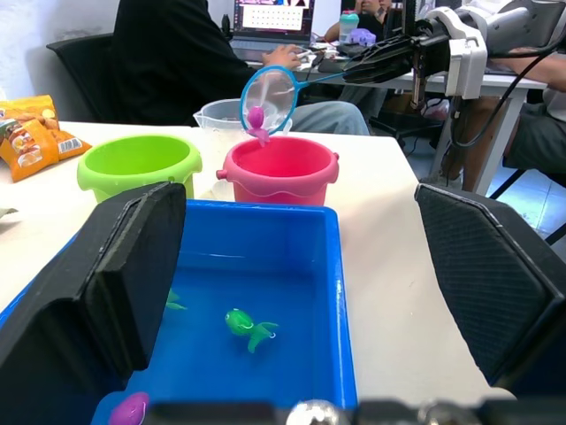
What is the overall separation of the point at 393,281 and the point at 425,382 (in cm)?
10.8

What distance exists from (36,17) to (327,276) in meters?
0.94

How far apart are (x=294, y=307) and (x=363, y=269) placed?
0.10 metres

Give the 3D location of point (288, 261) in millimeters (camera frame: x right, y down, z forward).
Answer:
(8, 44, 315)

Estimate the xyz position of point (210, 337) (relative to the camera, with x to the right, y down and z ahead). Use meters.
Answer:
(-0.051, 0.092, 0.257)

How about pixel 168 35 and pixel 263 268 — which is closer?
pixel 263 268

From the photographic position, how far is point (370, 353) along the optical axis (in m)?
0.26

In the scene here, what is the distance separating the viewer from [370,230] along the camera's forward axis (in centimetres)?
41.0

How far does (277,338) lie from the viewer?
259 millimetres

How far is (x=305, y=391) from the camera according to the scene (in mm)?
229

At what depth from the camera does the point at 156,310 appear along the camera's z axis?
7.4 cm

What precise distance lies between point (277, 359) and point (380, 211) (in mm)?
260

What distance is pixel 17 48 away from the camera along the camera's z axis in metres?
0.74

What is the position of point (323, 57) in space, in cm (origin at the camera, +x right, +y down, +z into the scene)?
(15.5, -55.6, 123.8)

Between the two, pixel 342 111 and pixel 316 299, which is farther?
pixel 342 111

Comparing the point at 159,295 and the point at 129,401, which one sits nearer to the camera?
the point at 159,295

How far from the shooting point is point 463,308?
7.6cm

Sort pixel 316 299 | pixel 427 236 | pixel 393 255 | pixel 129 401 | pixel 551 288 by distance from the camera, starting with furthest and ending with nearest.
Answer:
pixel 393 255, pixel 316 299, pixel 129 401, pixel 427 236, pixel 551 288

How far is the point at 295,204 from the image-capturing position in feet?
1.09

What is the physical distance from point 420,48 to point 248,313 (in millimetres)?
306

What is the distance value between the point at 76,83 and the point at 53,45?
8.9 centimetres

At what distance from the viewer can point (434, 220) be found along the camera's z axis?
0.296 ft

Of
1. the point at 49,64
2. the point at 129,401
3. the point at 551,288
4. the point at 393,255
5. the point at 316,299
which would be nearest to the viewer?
the point at 551,288
